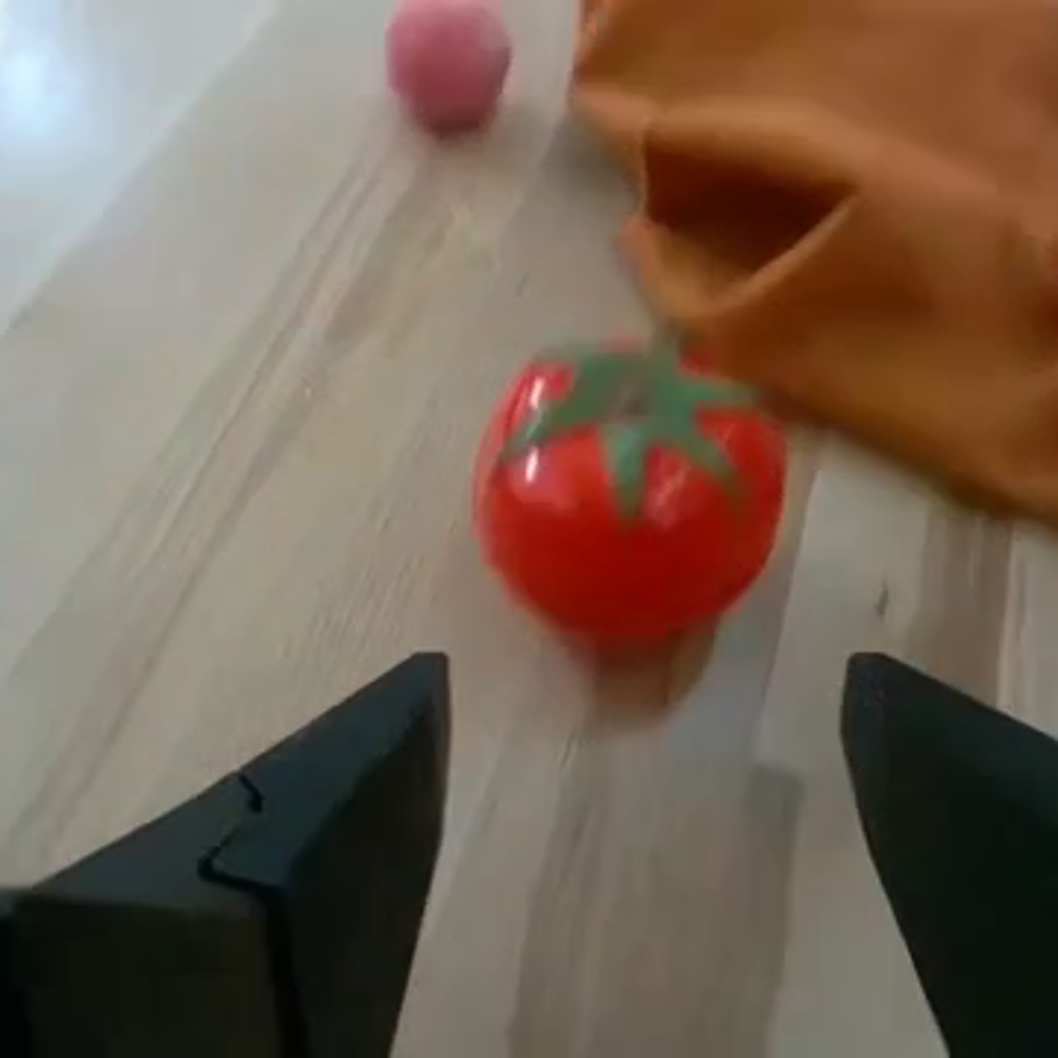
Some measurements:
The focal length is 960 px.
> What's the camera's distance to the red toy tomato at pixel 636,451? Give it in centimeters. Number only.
14.8
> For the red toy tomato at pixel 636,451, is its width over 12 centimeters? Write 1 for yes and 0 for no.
0
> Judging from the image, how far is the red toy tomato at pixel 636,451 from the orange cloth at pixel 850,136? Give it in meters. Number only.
0.110
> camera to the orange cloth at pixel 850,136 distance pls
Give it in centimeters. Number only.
21.0
